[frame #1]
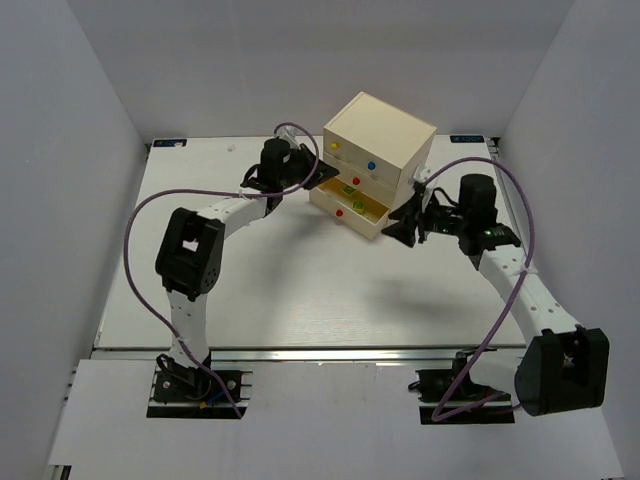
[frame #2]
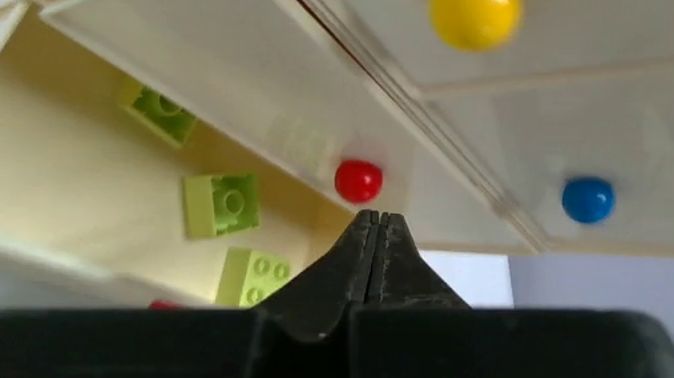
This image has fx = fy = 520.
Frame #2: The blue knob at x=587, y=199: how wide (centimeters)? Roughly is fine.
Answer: 2
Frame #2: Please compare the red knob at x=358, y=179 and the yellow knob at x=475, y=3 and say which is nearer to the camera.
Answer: yellow knob
